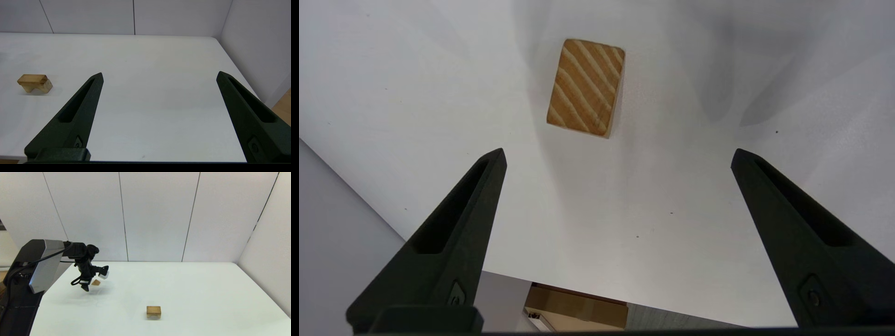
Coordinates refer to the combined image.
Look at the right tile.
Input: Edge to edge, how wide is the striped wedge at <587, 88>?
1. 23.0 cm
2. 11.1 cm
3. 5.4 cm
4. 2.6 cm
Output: 4. 2.6 cm
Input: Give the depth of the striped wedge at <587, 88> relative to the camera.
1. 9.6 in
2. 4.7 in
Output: 2. 4.7 in
